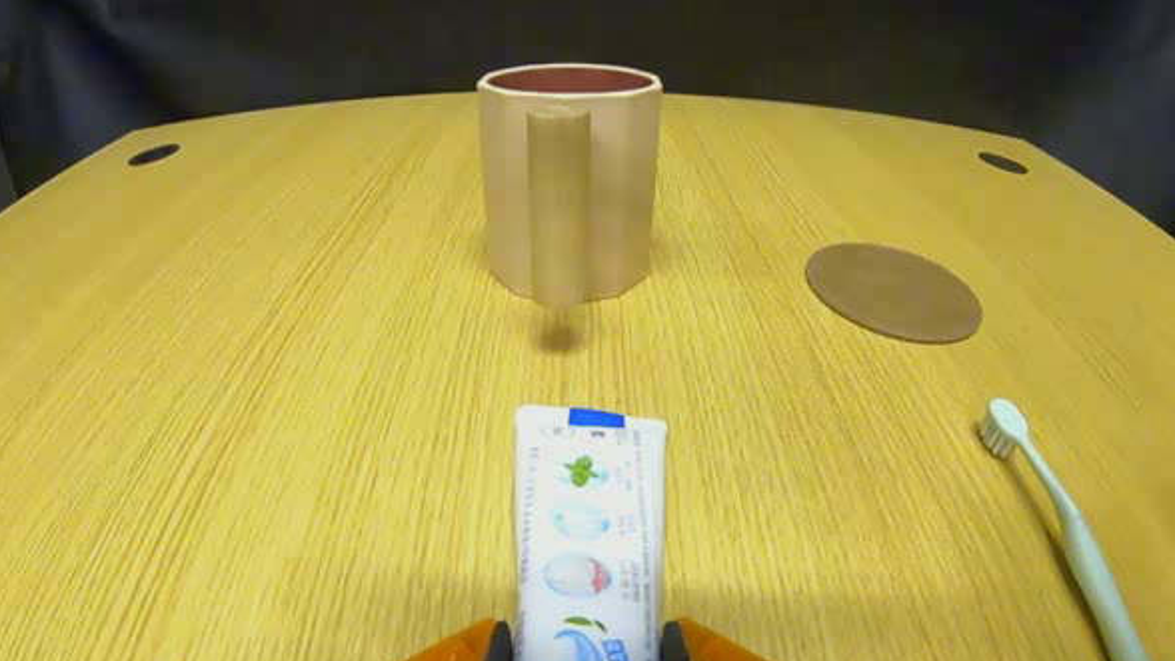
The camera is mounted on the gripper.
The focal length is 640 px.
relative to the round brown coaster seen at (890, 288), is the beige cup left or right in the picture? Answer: left
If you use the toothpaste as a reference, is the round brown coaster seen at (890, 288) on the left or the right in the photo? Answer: right
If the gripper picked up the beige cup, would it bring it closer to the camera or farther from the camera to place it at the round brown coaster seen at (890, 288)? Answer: farther
